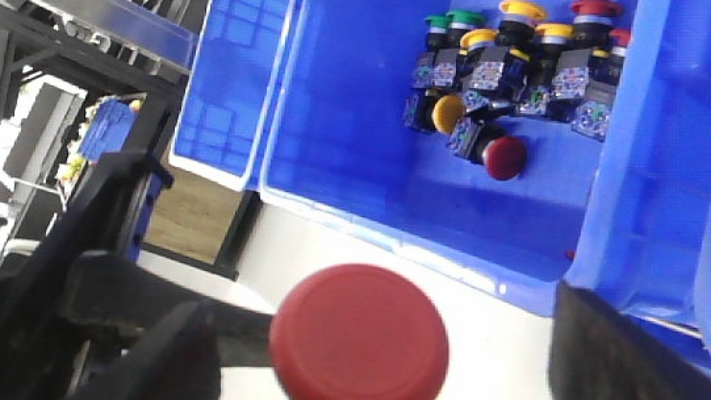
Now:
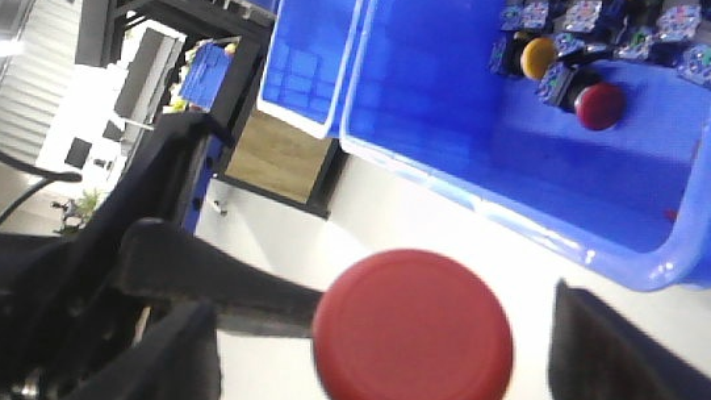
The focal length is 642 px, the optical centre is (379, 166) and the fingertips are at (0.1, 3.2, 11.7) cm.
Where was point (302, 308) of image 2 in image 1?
[250, 329]
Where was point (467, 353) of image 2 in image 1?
[409, 351]
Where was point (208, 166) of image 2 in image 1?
[148, 204]
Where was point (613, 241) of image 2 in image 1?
[522, 273]
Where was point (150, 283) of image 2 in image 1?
[98, 311]
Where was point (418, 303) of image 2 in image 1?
[365, 309]
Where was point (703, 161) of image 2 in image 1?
[597, 197]
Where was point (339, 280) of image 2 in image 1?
[294, 291]
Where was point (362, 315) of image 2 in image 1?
[316, 321]
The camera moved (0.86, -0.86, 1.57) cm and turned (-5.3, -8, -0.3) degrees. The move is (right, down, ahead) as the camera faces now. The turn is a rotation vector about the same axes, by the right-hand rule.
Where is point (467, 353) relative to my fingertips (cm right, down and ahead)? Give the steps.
In image 1: (409, 351)
Lens distortion: small
With the camera's turn undone = (409, 351) rotated by (5.3, 8, 0.3) degrees = (498, 291)
Disparity in y = 291 - 353 = -62 px
Pixels from centre = 291 - 166 = 125 px
Depth = (focal length · move down - pixels from centre · move ahead) / disparity = (642 · (-0.86) - 125 · 1.57) / (-62) = (-552.12 - 196.25) / (-62) = -748.37 / (-62) = 12.1 cm
Right of the camera = (x - centre x) · depth / focal length = (467 - 379) · 12.1 / 642 = 1.7 cm
Down from the camera = (y - centre y) · depth / focal length = (353 - 166) · 12.1 / 642 = 3.5 cm
Offset = (right, down, depth) - fingertips = (1.7, 3.5, 12.1) - (0.1, 3.2, 11.7) = (1.6, 0.3, 0.4) cm
If I closed now, would that point be between the fingertips? yes
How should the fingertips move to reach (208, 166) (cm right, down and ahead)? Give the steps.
In image 1: (148, 204)
Lens distortion: small
With the camera's turn undone = (148, 204) rotated by (5.3, 8, 0.3) degrees = (245, 143)
Disparity in x = 245 - 208 = 37 px
Pixels from centre = 245 - 379 = -134 px
Depth = (focal length · move right - pixels from centre · move ahead) / disparity = (642 · 0.86 - (-134) · 1.57) / 37 = (552.12 - (-210.38)) / 37 = 762.5 / 37 = 20.6 cm
Right of the camera = (x - centre x) · depth / focal length = (208 - 379) · 20.6 / 642 = -5.5 cm
Down from the camera = (y - centre y) · depth / focal length = (166 - 166) · 20.6 / 642 = 0.0 cm
Offset = (right, down, depth) - fingertips = (-5.5, 0.0, 20.6) - (0.1, 3.2, 11.7) = (-5.6, -3.2, 8.9) cm
If I closed now, would that point be between the fingertips? no
